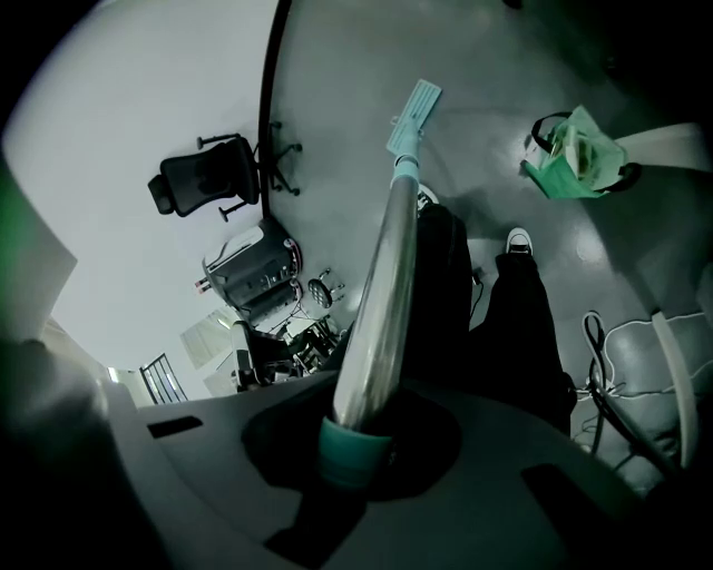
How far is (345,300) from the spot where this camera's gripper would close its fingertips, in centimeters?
168.7

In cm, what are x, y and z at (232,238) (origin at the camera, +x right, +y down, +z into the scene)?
(-150.3, -56.5, 172.5)

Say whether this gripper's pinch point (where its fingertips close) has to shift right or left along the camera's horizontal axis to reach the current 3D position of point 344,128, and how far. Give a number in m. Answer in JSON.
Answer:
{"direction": "left", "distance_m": 0.062}

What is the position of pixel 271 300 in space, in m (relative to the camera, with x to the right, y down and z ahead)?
(-1.310, 0.222, 2.409)

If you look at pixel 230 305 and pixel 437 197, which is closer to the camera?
pixel 437 197

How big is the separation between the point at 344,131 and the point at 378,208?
1.632ft

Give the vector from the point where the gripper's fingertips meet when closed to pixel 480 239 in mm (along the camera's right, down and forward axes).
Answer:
(538, -249, 510)

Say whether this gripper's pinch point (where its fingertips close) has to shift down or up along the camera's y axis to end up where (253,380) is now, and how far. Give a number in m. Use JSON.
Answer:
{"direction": "down", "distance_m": 0.111}

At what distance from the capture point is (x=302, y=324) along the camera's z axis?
3.059 m

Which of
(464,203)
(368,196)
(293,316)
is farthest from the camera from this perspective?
(293,316)

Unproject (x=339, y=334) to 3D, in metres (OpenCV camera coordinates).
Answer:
(-0.275, 0.761, 2.544)

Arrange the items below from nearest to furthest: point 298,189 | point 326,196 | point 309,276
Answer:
point 326,196 < point 298,189 < point 309,276

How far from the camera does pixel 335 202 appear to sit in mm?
1118

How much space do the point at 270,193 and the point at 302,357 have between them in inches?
89.04

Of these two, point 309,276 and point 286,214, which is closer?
point 286,214

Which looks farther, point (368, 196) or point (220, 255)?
point (220, 255)

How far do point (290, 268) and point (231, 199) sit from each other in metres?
1.050

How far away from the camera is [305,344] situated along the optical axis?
2309 millimetres

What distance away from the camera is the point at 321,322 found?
268.6cm

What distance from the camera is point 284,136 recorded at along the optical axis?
3.489 feet

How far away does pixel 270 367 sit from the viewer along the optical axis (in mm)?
287

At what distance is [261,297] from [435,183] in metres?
2.505

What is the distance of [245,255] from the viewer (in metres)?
1.657

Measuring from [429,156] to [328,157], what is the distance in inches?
26.80

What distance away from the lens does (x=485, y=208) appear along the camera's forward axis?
54.3 cm

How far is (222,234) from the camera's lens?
5.365ft

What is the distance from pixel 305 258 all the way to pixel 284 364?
5.785 feet
